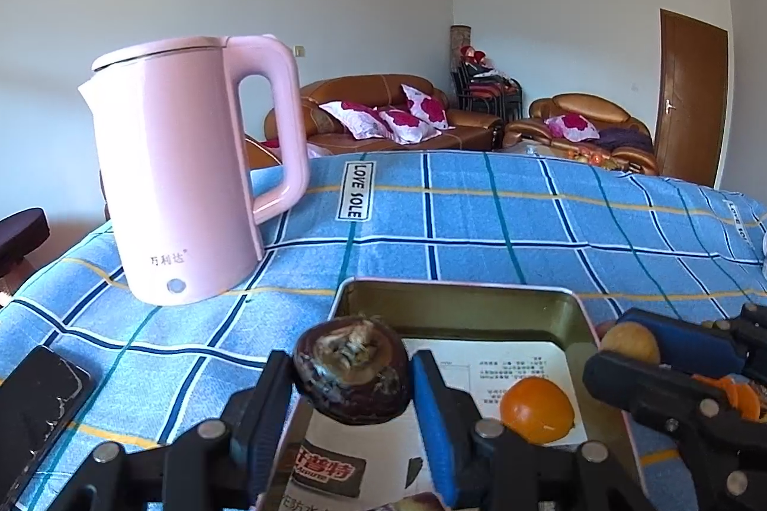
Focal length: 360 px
1. how wide would u say the dark wrinkled fruit @ (352, 375) is
Measure in centimeters.
I'd put it at 3.5 centimeters.
2. which one closer to camera, the orange @ (537, 409) or the tin tray @ (455, 293)?
The orange is closer.
